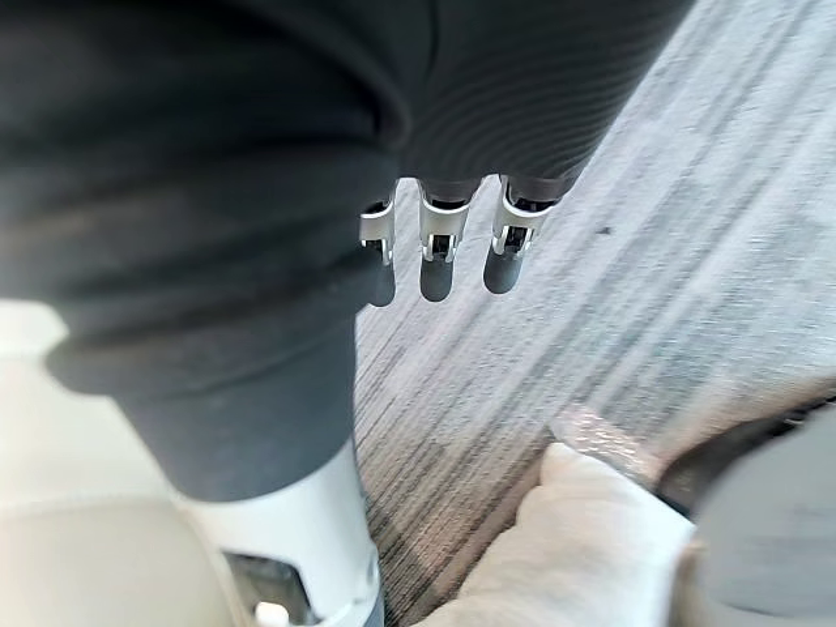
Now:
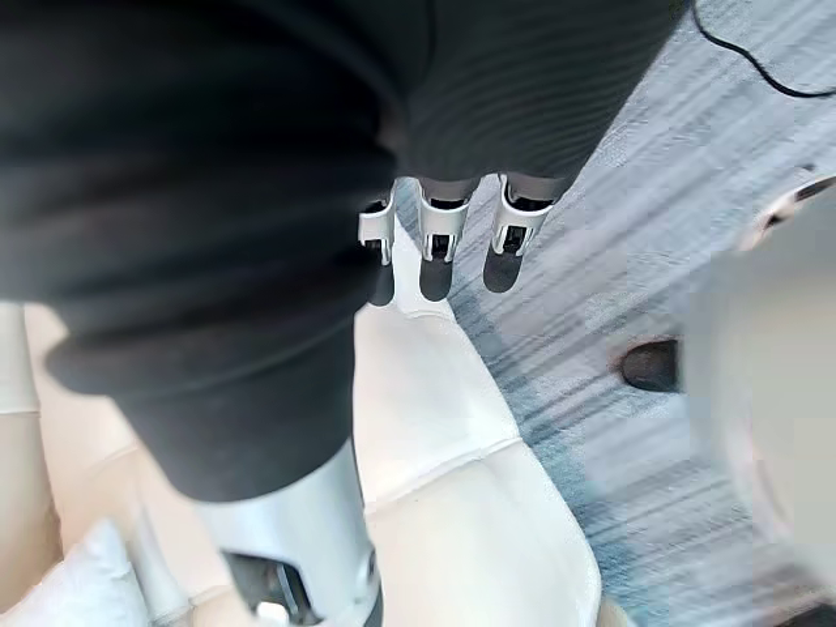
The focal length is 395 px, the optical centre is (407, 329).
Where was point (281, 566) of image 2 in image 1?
on the gripper
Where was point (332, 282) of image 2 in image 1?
on the gripper
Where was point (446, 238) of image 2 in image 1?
on the gripper
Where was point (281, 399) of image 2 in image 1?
on the gripper
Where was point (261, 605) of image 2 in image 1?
on the gripper
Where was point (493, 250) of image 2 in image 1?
on the gripper
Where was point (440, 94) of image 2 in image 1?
on the gripper
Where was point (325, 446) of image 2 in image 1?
on the gripper
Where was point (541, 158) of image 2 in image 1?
on the gripper
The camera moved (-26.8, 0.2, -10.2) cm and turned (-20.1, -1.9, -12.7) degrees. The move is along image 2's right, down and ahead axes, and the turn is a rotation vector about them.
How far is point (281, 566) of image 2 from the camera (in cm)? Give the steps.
Match in image 1: it moves with the camera, so can't triangulate
Depth: about 7.0 cm
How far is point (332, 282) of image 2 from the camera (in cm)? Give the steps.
Match in image 1: it moves with the camera, so can't triangulate
Depth: about 6.2 cm
